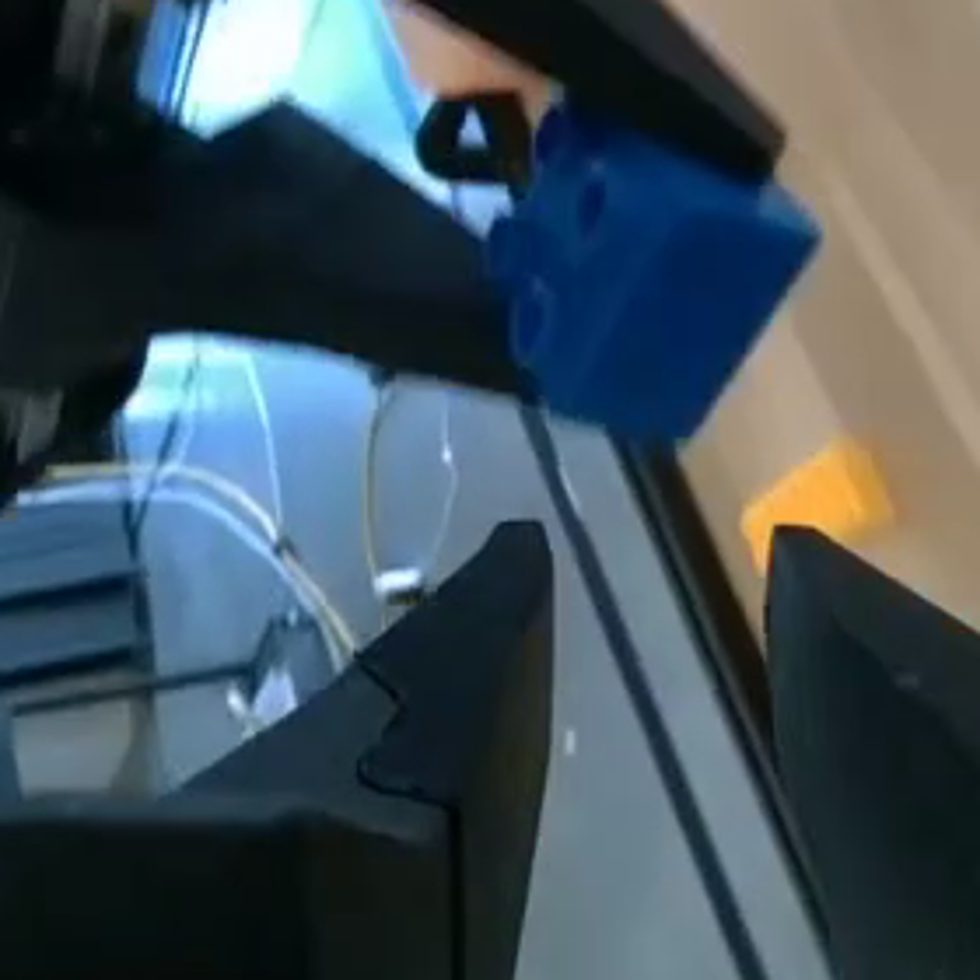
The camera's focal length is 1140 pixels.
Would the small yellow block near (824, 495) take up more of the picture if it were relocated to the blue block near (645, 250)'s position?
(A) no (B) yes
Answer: (B) yes
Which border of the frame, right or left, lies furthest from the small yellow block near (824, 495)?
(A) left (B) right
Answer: (A) left
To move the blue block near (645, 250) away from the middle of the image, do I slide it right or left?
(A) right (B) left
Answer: (A) right
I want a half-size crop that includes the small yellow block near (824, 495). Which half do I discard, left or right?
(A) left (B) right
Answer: (A) left
